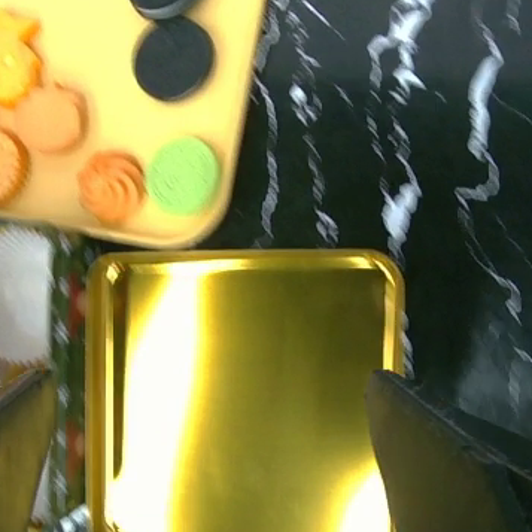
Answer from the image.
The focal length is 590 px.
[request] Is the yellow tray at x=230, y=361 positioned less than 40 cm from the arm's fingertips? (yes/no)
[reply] yes
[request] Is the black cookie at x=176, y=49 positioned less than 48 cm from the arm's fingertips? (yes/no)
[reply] yes
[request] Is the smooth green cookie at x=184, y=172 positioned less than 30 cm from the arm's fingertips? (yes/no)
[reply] yes
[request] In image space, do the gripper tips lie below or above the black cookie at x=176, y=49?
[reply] below
